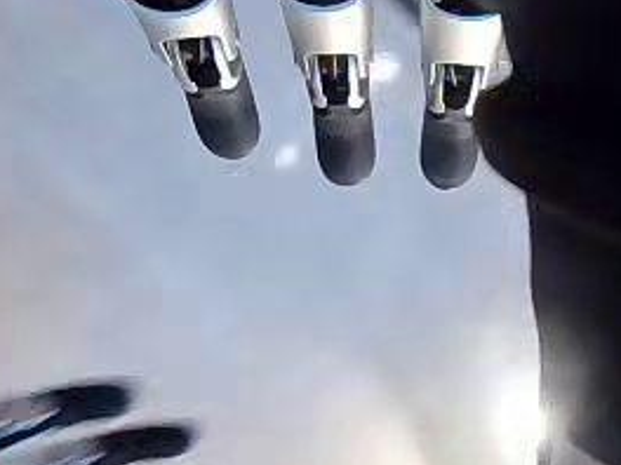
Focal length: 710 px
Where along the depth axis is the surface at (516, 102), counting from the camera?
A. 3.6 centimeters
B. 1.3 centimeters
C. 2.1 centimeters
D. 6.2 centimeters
D
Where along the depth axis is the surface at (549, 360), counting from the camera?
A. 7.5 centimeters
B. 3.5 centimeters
A
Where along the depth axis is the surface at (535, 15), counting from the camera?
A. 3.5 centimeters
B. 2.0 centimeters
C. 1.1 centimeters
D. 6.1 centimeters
D
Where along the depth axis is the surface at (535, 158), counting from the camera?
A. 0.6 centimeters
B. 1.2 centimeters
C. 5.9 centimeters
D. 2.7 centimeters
C
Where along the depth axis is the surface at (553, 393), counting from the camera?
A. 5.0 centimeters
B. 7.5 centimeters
B
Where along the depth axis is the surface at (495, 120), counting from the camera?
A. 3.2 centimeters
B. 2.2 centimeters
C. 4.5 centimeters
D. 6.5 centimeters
D
